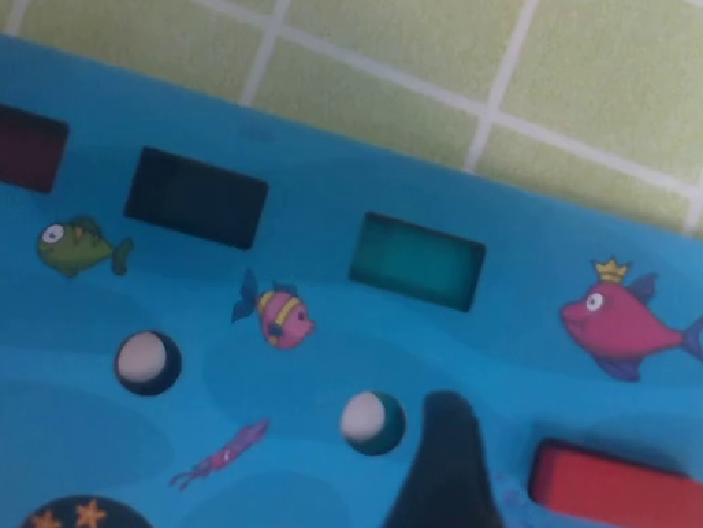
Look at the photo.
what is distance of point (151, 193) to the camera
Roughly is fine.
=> 17 centimetres
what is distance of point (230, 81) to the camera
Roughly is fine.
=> 18 centimetres
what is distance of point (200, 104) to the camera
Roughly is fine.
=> 17 centimetres
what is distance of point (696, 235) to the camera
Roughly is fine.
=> 18 centimetres
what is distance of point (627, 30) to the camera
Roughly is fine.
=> 19 centimetres
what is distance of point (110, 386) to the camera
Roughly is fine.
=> 17 centimetres
